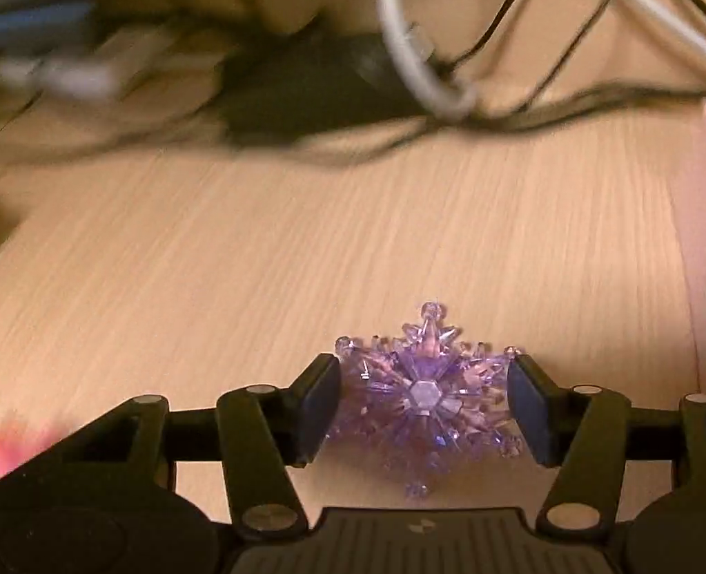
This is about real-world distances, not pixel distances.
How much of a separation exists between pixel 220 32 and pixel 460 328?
24.5 centimetres

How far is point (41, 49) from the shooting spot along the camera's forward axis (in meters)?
0.17

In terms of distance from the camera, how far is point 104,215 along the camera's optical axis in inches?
9.19

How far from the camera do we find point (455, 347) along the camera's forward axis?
0.15 metres

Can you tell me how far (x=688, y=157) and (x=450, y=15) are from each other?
0.14 m

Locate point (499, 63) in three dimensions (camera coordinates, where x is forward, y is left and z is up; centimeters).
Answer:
(25.5, -7.8, 12.2)

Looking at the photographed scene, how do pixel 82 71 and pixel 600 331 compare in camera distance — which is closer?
pixel 600 331

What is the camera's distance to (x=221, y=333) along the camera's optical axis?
0.609ft

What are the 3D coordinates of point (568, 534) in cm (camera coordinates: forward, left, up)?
(5.5, -2.5, -3.1)

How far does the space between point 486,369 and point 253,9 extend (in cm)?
26.2

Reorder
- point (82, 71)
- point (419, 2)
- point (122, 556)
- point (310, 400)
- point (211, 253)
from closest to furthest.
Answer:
point (122, 556)
point (310, 400)
point (211, 253)
point (419, 2)
point (82, 71)

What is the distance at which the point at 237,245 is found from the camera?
0.694 ft

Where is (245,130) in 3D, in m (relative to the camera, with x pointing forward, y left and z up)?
(0.239, 0.053, 0.074)

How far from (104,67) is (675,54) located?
1.113ft

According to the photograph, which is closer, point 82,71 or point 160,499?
point 160,499

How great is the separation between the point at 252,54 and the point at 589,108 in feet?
0.60

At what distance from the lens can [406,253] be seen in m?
0.20

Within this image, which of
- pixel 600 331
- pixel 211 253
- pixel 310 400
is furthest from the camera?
pixel 211 253

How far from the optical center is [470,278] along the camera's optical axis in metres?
0.19

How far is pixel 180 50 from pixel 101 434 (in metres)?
0.30

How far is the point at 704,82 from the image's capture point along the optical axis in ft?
0.71

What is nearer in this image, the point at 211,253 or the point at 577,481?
the point at 577,481

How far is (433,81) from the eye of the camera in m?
0.19
